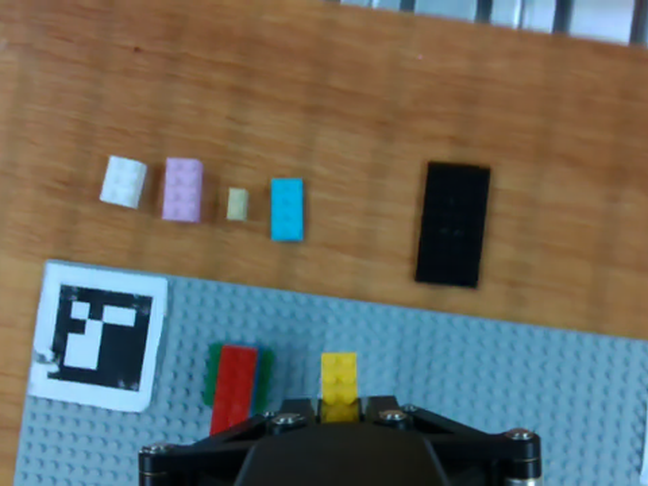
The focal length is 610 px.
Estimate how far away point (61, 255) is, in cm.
33.0
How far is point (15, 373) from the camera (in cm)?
32.8
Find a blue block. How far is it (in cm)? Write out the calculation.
Location: (286, 188)
Edge pixels: (287, 178), (287, 240)
Apparent size = 240 - 178 = 62 px
Actual size ≈ 3.3 cm
Depth = focal length * actual size / apparent size = 610 * 3.3 / 62 = 32.5 cm
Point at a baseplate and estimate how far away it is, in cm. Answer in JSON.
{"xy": [505, 375], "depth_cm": 31.0}
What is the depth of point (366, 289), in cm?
31.8
